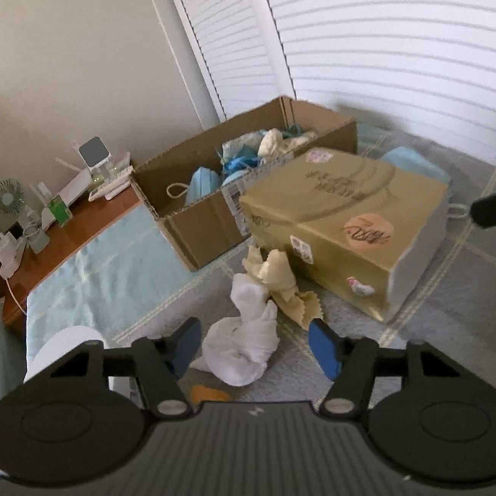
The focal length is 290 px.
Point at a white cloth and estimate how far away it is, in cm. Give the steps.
Position in the image: (239, 347)
Edge pixels: (221, 380), (266, 288)
Span in the image = sqrt((266 - 221)**2 + (380 - 288)**2) = 102 px
Real span ~ 6.5 cm
Distance = focal length * real span / span in the image = 290 * 6.5 / 102 = 18.5 cm
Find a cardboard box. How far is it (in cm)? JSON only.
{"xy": [345, 216], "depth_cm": 16.6}
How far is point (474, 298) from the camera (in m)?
0.159
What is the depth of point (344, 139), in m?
0.266
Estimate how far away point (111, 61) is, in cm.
63.2
